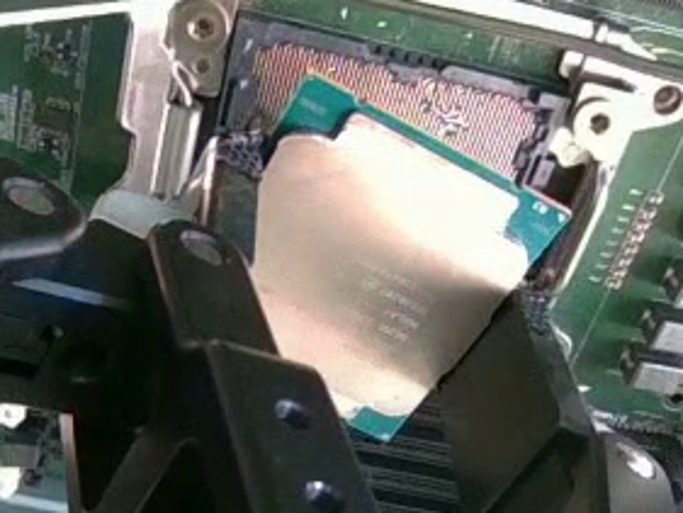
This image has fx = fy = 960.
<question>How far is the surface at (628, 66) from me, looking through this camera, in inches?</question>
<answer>6.6in</answer>
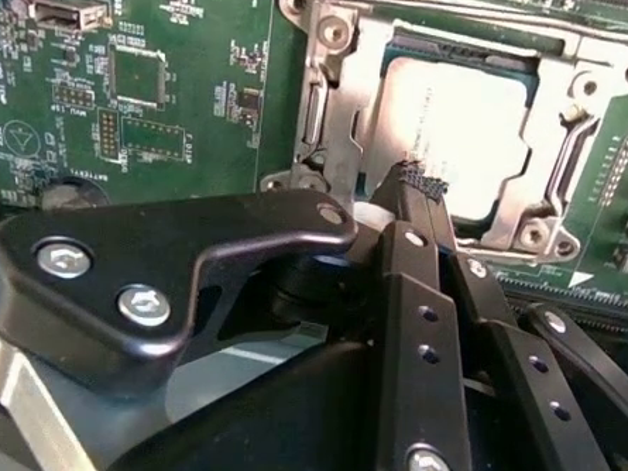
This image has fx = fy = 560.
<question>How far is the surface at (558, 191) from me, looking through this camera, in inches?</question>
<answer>6.2in</answer>
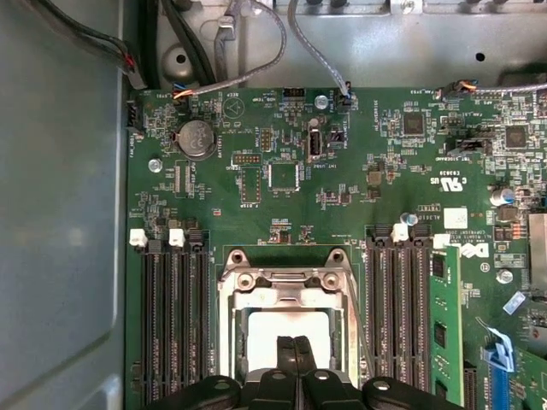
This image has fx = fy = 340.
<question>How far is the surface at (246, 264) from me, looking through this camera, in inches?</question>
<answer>7.3in</answer>
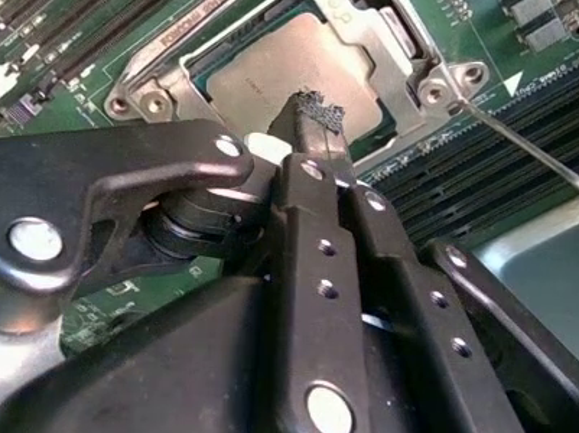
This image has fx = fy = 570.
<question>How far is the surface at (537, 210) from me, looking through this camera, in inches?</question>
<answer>8.1in</answer>
